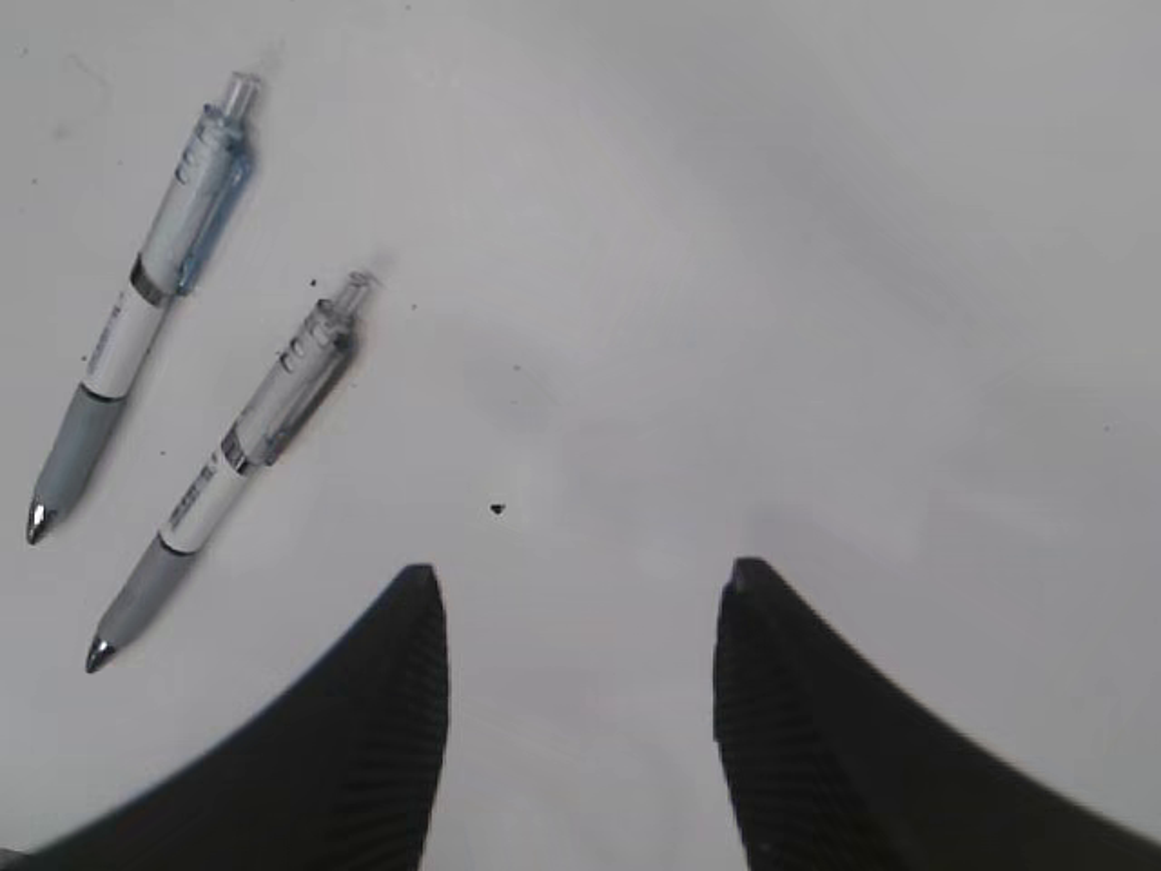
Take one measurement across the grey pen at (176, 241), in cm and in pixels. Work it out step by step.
Actual span ~ 15.0 cm
Edges: (27, 540), (257, 80)
Span in the image = sqrt((257 - 27)**2 + (540 - 80)**2) = 514 px
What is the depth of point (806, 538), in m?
0.225
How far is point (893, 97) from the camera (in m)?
0.201
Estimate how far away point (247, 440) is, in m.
0.239
